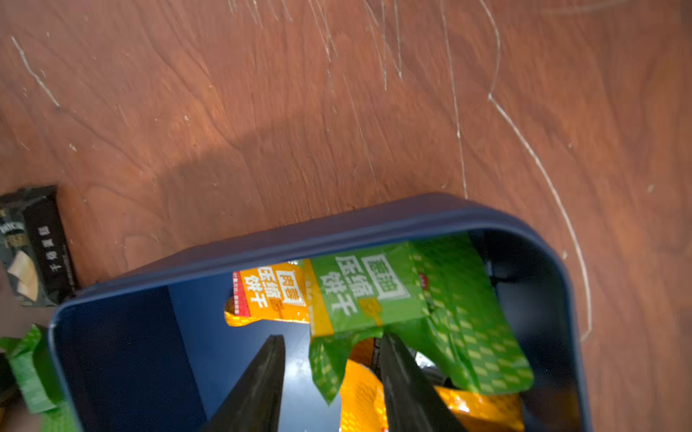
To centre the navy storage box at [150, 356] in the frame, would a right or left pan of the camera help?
left

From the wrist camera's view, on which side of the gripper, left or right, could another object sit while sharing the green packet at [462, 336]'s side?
right

